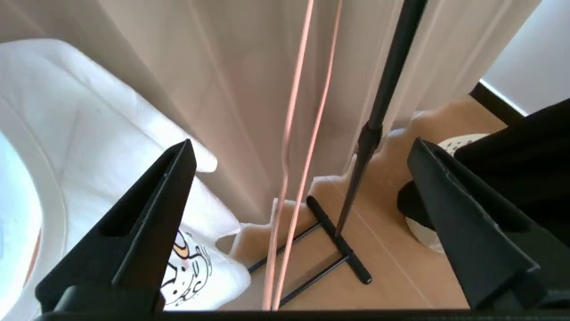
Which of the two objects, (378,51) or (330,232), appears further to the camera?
(330,232)

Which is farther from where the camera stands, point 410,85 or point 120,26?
point 410,85

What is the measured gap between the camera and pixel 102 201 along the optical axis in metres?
0.323

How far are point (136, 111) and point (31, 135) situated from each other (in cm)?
14.6

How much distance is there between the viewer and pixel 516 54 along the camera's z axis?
1159mm

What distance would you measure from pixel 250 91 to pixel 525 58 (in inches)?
46.33

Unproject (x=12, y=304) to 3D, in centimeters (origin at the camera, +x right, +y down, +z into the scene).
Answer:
(-19.9, 10.4, 20.8)

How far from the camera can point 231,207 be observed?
2.811 ft

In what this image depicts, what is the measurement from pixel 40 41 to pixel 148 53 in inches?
4.33

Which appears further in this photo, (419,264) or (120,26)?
(419,264)

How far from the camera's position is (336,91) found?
76.0cm

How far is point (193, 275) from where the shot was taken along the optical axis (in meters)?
0.486

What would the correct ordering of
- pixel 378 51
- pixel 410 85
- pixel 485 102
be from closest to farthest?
pixel 378 51
pixel 410 85
pixel 485 102

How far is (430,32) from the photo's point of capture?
2.343 feet

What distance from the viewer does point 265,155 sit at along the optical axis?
2.903 ft

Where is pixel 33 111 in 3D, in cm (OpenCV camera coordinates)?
(-22.3, -4.5, 25.2)

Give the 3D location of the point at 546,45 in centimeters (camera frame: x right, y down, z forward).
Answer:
(95.0, -42.1, 104.4)

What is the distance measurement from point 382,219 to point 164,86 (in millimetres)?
1024

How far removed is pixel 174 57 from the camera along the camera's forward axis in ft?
1.322

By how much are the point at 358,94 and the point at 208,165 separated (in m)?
0.446

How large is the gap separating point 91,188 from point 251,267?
3.013 feet

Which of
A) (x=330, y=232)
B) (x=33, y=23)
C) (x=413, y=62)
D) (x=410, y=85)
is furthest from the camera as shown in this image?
(x=330, y=232)

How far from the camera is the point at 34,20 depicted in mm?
273
